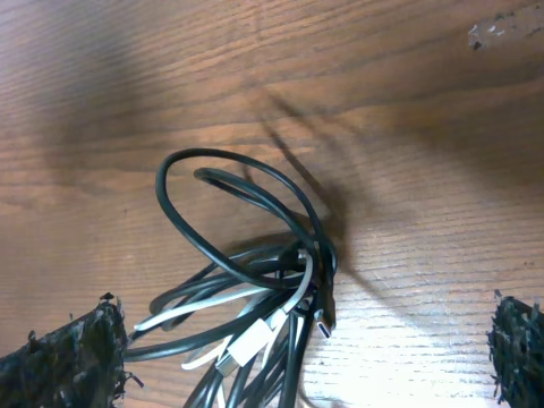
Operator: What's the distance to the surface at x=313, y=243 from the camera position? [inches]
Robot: 8.1in
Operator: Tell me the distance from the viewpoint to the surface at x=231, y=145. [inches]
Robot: 10.1in
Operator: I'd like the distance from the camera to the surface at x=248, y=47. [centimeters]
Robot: 25.6cm
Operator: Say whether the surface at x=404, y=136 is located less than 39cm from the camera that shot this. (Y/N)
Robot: Y
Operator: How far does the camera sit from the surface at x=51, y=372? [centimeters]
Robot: 7.4cm
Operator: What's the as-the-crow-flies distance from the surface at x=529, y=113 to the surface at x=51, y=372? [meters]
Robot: 0.216m
